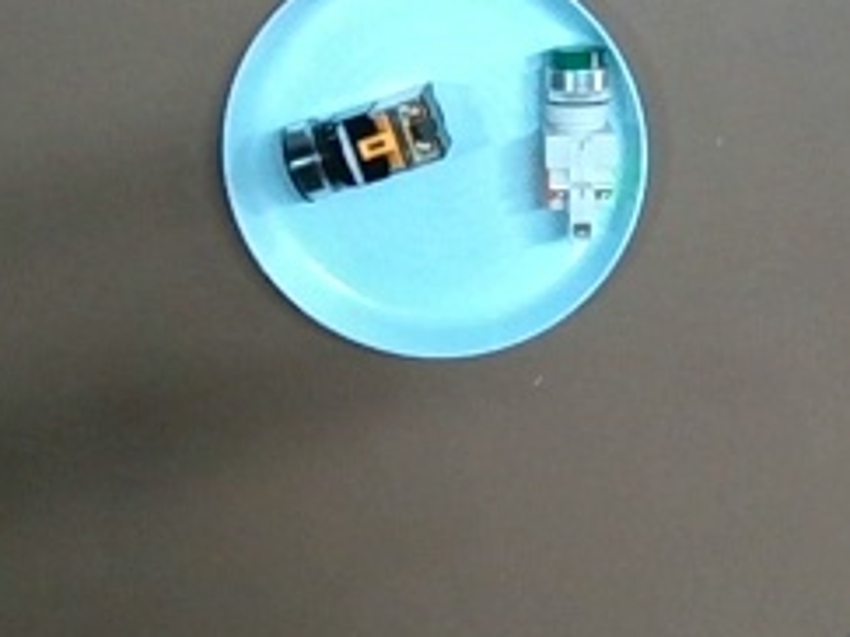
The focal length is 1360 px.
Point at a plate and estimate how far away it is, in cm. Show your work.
Position in the image: (442, 260)
Opposite edges: (225, 152), (645, 152)
Size in pixels = 645 - 225 = 420 px
Physical size ≈ 18.5 cm
Distance = focal length * physical size / size in pixels = 1360 * 18.5 / 420 = 59.9 cm
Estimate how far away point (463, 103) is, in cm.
60.2
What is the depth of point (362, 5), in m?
0.591
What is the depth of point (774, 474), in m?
0.647
